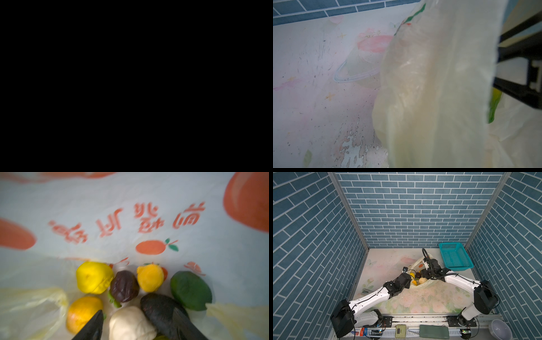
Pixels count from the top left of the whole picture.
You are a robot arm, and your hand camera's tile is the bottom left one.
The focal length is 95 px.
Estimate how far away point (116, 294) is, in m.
0.17
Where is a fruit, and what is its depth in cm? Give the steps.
Pixel: (94, 277)
Edges: (93, 293), (96, 262)
Size in the image = sqrt((96 - 93)**2 + (293 - 262)**2) = 31 px
Actual size ~ 5.7 cm
Depth = focal length * actual size / size in the image = 95 * 5.7 / 31 = 17.5 cm
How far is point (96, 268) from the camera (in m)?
0.18
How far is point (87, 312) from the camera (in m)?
0.17
